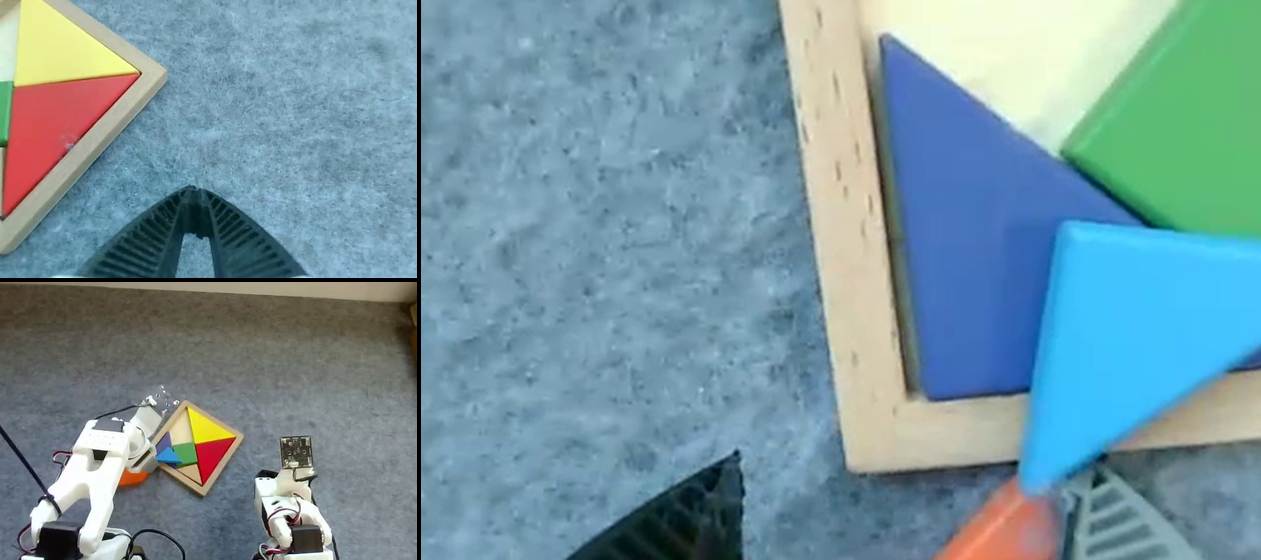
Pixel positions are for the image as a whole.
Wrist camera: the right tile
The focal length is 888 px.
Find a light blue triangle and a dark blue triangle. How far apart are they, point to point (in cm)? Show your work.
Light blue triangle: at (1161, 327), depth ~ 10.6 cm
Dark blue triangle: at (964, 259), depth ~ 11.5 cm
Gap in the image plane ~ 2.3 cm
Depth gap = 11.5 - 10.6 = 0.9 cm
Distance = sqrt(gap in the image plane**2 + depth gap**2) = sqrt(2.3**2 + 0.9**2) = 2.5 cm
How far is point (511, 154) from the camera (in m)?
0.130
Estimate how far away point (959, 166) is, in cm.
11.3
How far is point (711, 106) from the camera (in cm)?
12.4
